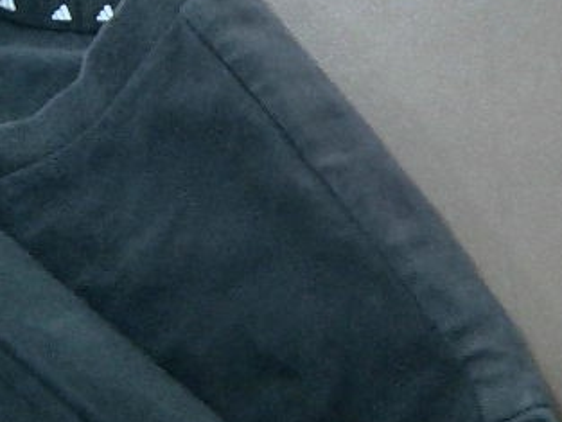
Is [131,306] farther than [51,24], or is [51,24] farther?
[51,24]

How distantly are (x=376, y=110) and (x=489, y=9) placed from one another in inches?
1.40

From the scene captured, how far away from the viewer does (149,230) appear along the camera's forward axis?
213 mm

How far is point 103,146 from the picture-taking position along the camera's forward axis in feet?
0.729

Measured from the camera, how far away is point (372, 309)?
0.181 m

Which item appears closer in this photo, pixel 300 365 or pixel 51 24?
pixel 300 365

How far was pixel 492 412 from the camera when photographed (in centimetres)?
16.2

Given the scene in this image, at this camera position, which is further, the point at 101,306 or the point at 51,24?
the point at 51,24

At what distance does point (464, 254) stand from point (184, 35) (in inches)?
3.50

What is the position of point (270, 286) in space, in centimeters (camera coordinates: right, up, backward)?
(-0.2, -1.7, -19.5)

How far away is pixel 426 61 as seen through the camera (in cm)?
19.2

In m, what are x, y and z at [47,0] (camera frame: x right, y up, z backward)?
(-0.066, 0.060, -0.245)

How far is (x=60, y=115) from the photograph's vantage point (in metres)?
0.231

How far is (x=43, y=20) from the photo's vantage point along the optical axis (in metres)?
0.246

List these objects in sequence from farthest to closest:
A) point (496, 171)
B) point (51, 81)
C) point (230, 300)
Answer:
point (51, 81) → point (230, 300) → point (496, 171)

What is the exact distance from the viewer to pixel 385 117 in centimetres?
19.4

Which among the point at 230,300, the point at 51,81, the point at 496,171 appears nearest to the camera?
the point at 496,171

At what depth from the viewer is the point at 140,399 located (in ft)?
0.648

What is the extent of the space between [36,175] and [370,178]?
96 mm

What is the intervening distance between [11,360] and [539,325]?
128mm

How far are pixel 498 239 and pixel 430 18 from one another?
0.184 feet

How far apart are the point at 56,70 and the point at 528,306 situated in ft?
0.472

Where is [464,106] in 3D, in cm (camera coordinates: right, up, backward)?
(4.2, 2.4, -18.5)
